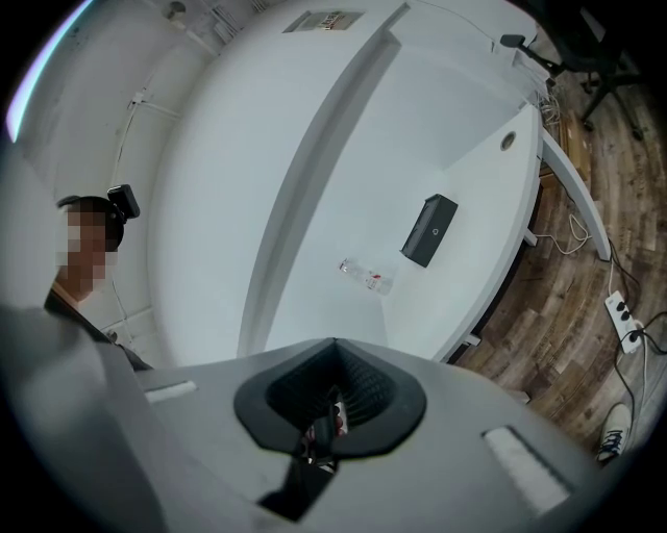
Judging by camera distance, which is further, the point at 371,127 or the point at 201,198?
the point at 201,198

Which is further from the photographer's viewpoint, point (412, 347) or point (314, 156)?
point (314, 156)

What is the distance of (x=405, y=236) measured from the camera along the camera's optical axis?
767 millimetres

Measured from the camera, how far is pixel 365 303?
2.857 feet

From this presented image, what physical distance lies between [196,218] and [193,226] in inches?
2.71

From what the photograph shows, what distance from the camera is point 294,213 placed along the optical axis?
0.861 m

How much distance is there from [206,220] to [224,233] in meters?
0.196

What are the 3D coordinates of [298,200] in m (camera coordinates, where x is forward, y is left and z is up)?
(0.842, 0.206, 0.355)

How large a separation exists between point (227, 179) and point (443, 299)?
3.730ft

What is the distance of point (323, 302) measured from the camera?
0.920 m

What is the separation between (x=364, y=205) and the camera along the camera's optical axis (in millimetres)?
781

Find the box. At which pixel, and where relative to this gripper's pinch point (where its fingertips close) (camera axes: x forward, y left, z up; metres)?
[430,231], offset (0.351, -0.316, 0.155)

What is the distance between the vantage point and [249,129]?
0.671 m

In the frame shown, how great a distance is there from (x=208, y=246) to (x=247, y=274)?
364mm

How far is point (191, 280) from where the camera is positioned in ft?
3.135

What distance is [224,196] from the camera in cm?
77.1

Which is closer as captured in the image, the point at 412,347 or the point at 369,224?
the point at 412,347

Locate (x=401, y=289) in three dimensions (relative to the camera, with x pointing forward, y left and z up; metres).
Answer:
(0.628, -0.280, -0.112)
